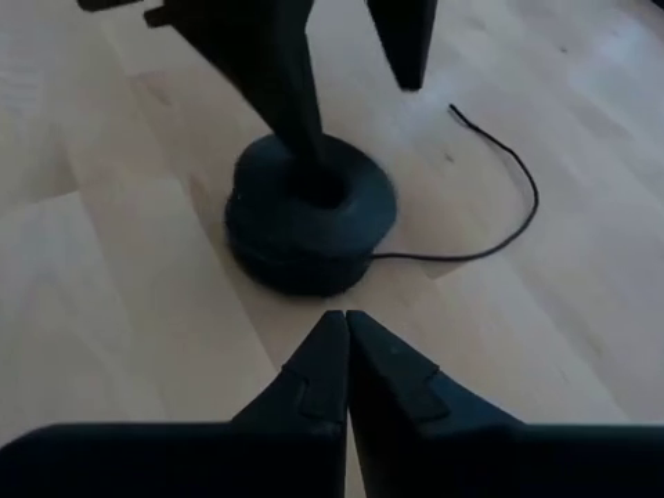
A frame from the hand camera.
The spot at pixel [495, 361] to the spot at pixel [89, 407], how far in inches? ~6.5 inches
Which of the spot at pixel [584, 145] and the spot at pixel [559, 397] is at the front, depth-wise? The spot at pixel [559, 397]
Let me know the depth of the spot at pixel [89, 407]. I need it in inches. ~6.1 inches
depth of the spot at pixel [2, 313]
I need it in inches. ~6.4 inches
The spot at pixel [634, 382] — depth in inches? ~8.4 inches
Quick one: the spot at pixel [495, 361] or the spot at pixel [451, 76], which is farther out from the camera? The spot at pixel [451, 76]
Distance, the spot at pixel [634, 382] to the spot at pixel [584, 145] in inches? ~6.0 inches
Measure how far the spot at pixel [2, 313] and the spot at pixel [559, 397] are from each other. I need it in inches. ~9.1 inches
